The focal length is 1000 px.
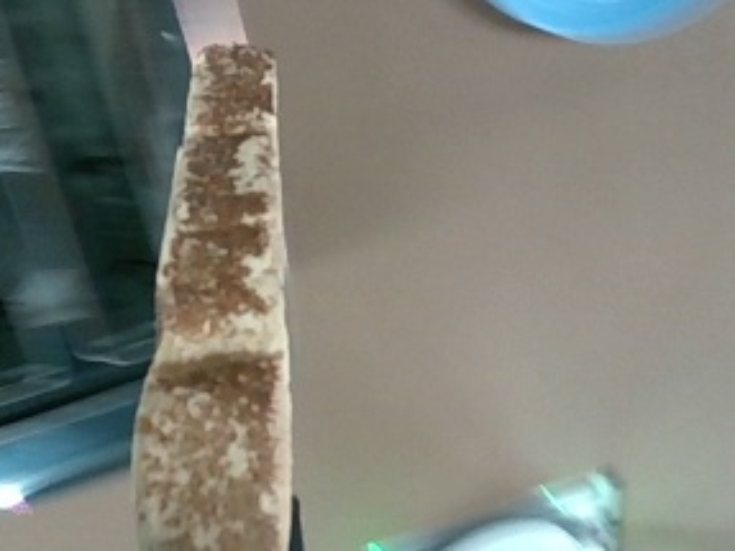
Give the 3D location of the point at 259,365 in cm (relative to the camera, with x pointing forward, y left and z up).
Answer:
(12.6, 1.4, -1.1)

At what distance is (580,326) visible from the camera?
2.195ft

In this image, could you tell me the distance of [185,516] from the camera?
0.119 metres

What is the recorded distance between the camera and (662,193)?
24.93 inches

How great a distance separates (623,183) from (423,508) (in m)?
0.264

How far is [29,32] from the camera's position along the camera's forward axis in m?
0.277

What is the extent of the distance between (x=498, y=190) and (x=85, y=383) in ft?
1.021

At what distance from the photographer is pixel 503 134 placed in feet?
1.865

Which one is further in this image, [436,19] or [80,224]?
[436,19]

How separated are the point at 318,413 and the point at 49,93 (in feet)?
1.229

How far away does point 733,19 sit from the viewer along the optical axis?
58.3 cm

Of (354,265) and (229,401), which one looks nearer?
(229,401)

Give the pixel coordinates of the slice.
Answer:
(218, 324)

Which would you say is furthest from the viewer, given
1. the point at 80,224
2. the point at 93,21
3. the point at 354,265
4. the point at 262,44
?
the point at 354,265

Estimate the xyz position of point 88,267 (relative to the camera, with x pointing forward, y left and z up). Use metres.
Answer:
(0.327, 0.093, 0.003)

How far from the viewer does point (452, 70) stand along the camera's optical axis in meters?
0.536

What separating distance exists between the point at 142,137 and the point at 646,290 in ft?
1.466

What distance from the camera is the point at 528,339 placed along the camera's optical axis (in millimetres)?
659
